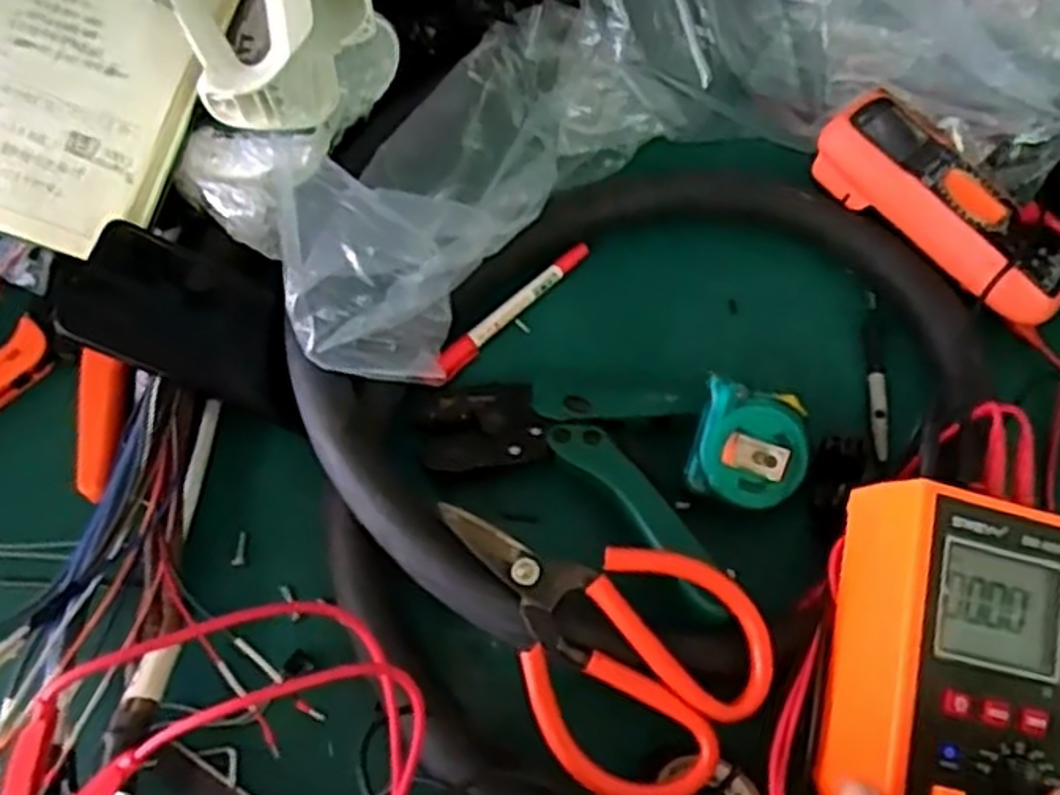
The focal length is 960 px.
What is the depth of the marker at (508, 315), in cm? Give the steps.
Opposite edges: (441, 371), (583, 243)
Real size across the line of sight ~ 12.0 cm
Size in the image = sqrt((583 - 441)**2 + (371 - 243)**2) = 191 px
Depth = focal length * real size / size in the image = 960 * 12.0 / 191 = 60.3 cm
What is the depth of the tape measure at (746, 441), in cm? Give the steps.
Opposite edges: (769, 392), (740, 508)
Real size across the line of sight ~ 6.7 cm
Size in the image = sqrt((769 - 740)**2 + (508 - 392)**2) = 120 px
Depth = focal length * real size / size in the image = 960 * 6.7 / 120 = 53.6 cm
